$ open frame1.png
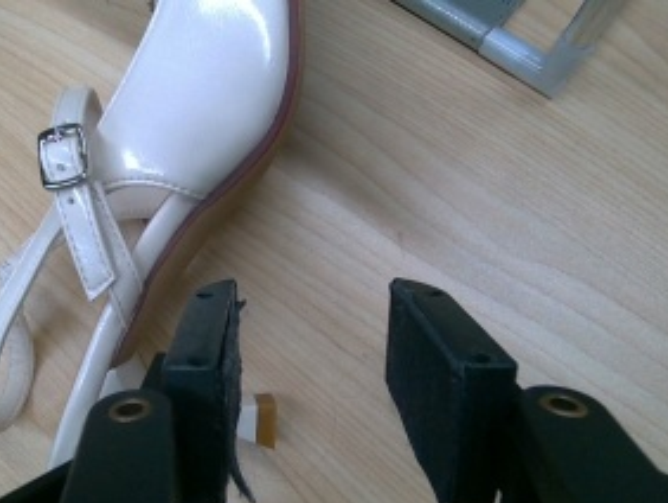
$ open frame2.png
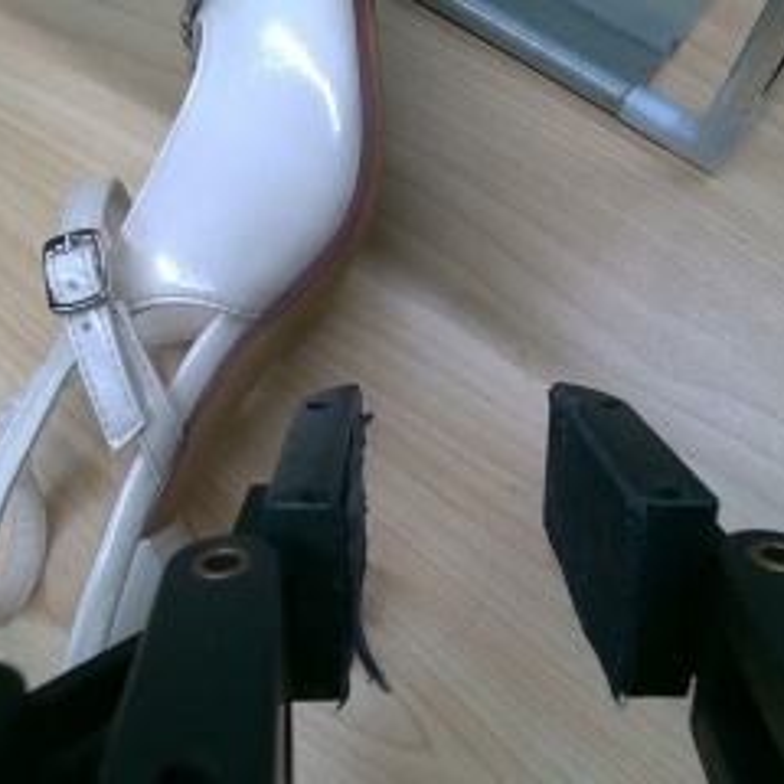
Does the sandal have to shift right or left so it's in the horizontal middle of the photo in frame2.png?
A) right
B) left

A

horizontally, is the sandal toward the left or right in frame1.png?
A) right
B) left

B

